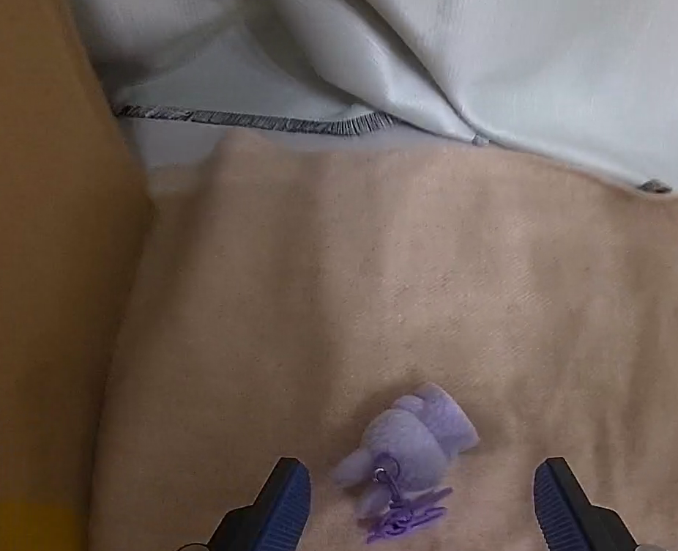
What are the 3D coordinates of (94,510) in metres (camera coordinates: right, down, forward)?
(-0.097, 0.083, 0.136)

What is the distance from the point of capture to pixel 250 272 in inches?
7.01

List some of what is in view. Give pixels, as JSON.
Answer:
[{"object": "small purple plush keychain", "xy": [414, 448]}, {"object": "beige blanket", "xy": [633, 349]}]

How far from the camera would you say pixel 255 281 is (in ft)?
0.578

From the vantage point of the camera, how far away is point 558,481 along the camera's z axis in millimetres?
88

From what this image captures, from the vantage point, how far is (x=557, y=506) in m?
0.084

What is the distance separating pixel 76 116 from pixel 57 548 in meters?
0.141

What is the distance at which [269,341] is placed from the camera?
165mm

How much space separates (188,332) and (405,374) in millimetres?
84

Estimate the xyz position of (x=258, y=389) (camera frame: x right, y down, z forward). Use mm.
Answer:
(-30, 40, 157)

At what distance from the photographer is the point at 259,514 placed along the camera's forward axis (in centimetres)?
8.3

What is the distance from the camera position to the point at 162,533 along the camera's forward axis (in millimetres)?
131

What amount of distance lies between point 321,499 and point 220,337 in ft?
0.229

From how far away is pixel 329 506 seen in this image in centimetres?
13.6

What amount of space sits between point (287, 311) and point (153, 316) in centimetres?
5.6
